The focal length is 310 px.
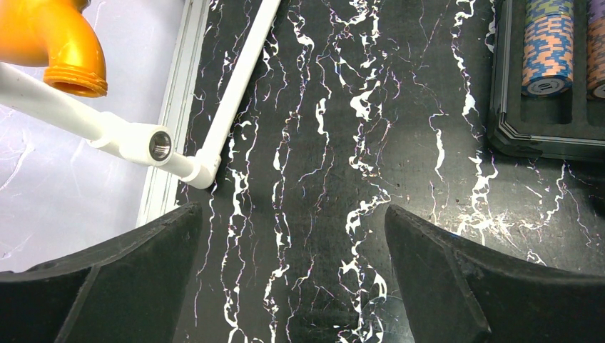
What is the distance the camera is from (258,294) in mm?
363

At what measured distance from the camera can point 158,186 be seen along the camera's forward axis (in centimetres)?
46.7

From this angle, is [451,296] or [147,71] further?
[147,71]

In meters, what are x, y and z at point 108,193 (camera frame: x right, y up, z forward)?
(-0.272, -0.027, 0.440)

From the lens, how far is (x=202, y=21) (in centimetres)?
53.2

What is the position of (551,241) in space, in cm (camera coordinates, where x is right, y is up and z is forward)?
(25.0, -6.6, 29.9)

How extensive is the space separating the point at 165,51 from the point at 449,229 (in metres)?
0.54

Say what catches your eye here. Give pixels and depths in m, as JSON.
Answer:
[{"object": "white pipe", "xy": [235, 93], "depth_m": 0.433}, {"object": "table", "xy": [322, 143], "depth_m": 0.397}, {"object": "orange fitting", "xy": [64, 50], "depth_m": 0.112}]

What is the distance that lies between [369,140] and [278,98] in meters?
0.14

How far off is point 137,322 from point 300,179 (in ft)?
1.01

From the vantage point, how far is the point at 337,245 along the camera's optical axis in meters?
0.35

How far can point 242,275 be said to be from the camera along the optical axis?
1.231 ft

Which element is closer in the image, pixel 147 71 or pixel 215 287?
pixel 215 287

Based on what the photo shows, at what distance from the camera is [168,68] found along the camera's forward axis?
551 millimetres

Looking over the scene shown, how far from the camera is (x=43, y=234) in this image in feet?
1.17

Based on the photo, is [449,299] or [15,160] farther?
[15,160]

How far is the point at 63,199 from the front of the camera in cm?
38.0

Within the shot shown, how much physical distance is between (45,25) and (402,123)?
13.54 inches
